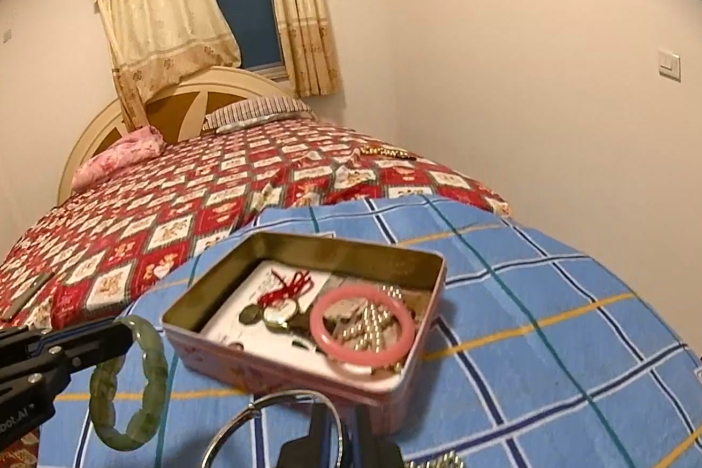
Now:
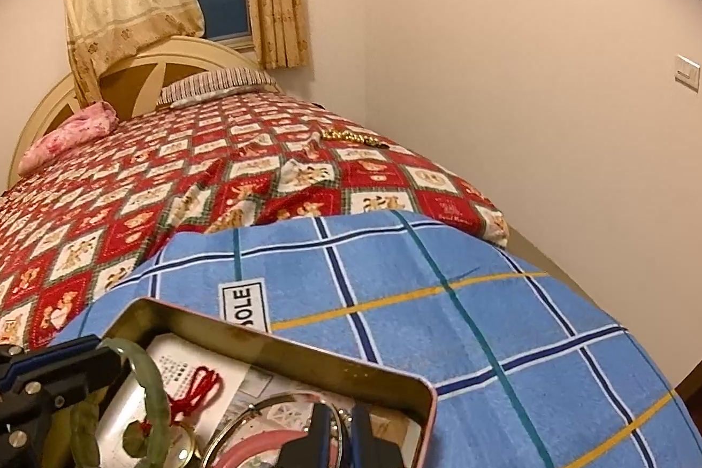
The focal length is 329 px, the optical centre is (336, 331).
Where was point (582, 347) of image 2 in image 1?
[554, 263]
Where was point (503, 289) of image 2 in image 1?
[495, 233]
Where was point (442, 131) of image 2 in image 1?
[465, 149]
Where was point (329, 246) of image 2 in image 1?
[377, 214]
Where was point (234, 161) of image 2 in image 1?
[294, 169]
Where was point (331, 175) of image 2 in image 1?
[373, 177]
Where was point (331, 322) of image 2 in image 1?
hidden
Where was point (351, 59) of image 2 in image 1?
[378, 85]
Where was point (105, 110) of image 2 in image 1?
[153, 134]
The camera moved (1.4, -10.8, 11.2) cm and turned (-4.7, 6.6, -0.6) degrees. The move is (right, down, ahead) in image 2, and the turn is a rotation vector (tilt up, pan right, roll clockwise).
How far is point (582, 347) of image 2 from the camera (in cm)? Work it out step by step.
Same point in image 1: (554, 263)
Lens distortion: too large to triangulate
Depth by eye ≈ 19.5 cm
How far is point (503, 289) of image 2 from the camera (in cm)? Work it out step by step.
Same point in image 1: (495, 233)
Lens distortion: too large to triangulate
Depth by eye ≈ 23.5 cm
